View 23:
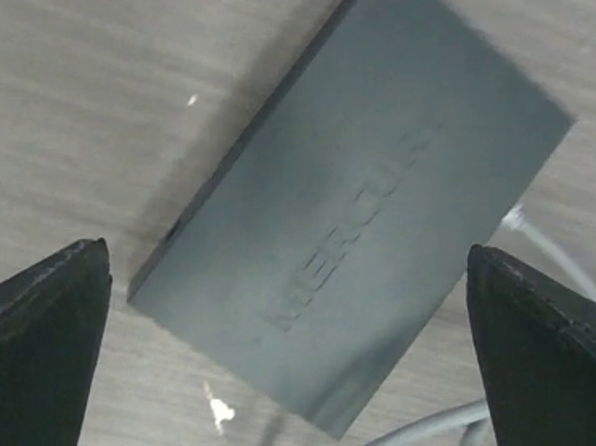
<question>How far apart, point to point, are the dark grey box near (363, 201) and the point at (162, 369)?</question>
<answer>Approx. 10.6 cm.</answer>
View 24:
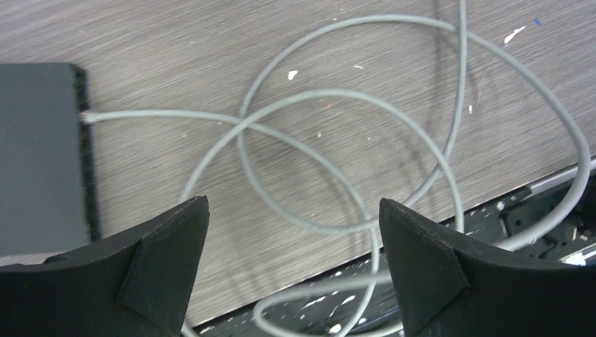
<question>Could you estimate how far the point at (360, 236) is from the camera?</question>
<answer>Approx. 30.3 cm.</answer>
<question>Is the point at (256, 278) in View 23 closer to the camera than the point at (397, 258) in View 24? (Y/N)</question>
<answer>N.</answer>
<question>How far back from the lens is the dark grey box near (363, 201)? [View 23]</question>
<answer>Approx. 26.0 cm.</answer>
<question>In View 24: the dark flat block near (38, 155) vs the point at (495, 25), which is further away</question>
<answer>The point at (495, 25).</answer>
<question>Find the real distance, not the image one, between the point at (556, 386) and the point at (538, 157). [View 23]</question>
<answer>Approx. 18.6 cm.</answer>
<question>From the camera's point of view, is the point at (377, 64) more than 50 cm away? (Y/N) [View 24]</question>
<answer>N.</answer>
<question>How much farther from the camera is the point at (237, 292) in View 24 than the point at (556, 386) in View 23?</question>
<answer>19.4 cm.</answer>
